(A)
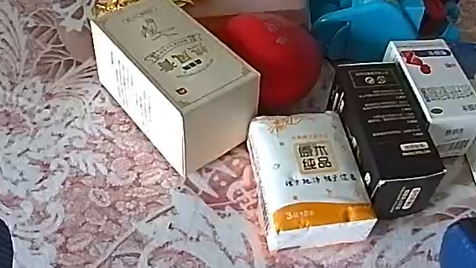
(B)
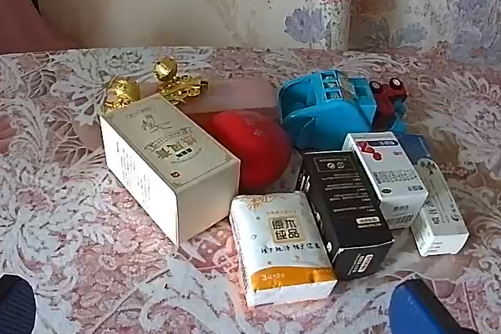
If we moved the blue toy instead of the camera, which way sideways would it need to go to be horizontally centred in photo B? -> left
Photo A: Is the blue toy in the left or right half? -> right
